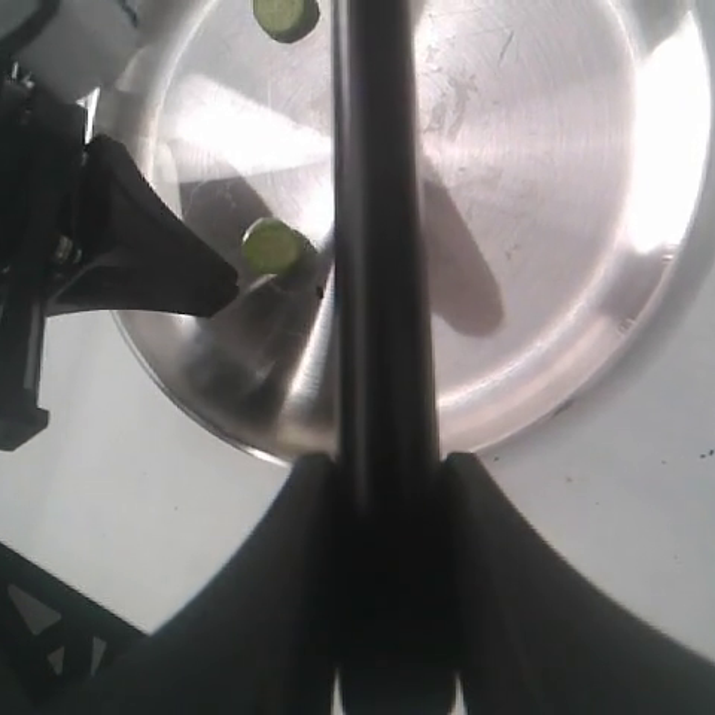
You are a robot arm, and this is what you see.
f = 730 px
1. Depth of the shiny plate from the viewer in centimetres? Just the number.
27.8
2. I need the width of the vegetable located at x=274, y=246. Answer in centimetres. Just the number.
2.3
